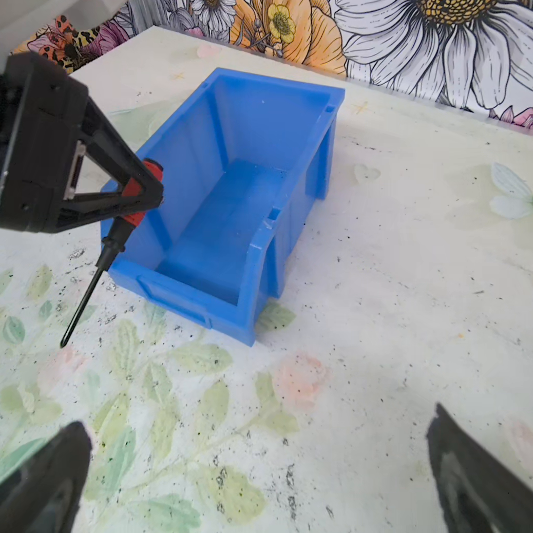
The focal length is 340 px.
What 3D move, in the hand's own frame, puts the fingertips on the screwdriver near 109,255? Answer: left by 10.0cm, down by 2.7cm, forward by 14.5cm
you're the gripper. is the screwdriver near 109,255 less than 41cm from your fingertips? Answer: yes
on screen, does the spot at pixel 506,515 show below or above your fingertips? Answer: below
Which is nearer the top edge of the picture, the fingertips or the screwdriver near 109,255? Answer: the screwdriver near 109,255
